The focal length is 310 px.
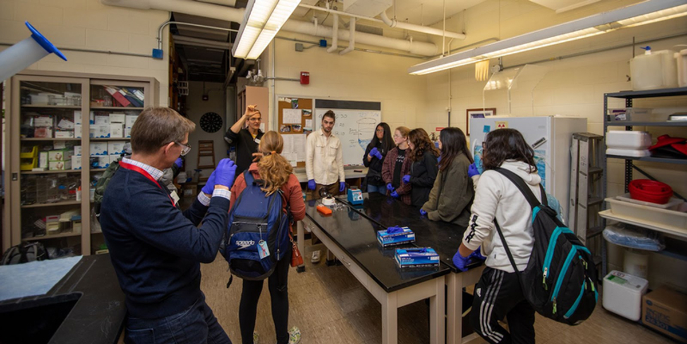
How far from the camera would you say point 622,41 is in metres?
2.94

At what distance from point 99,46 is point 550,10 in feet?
16.7

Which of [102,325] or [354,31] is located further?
[354,31]

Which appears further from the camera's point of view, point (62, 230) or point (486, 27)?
point (486, 27)

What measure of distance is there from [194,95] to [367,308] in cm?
740

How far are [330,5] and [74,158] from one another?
10.9 ft

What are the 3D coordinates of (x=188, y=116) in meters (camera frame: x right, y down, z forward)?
(-3.92, -1.39, 7.78)

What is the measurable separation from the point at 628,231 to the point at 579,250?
1.74 metres

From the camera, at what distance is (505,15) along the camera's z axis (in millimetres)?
4027

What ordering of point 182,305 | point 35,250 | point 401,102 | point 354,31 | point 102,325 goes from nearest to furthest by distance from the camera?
point 102,325, point 182,305, point 35,250, point 354,31, point 401,102

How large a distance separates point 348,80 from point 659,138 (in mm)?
3586

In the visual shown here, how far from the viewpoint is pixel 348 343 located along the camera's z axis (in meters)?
2.13

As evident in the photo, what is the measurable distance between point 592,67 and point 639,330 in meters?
2.45

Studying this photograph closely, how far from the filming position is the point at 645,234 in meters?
2.48

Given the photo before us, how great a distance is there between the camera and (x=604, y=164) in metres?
2.77

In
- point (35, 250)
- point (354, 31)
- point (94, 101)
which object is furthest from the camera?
point (354, 31)

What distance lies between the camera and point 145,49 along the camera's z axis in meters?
3.62

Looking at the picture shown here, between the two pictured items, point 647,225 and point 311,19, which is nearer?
point 647,225

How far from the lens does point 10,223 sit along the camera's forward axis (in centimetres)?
295

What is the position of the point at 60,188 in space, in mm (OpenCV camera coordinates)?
(-3008, 174, 3281)

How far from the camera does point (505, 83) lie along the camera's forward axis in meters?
3.81

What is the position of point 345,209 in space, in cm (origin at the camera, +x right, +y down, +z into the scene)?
(2, 34, 282)

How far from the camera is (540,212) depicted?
1446 millimetres
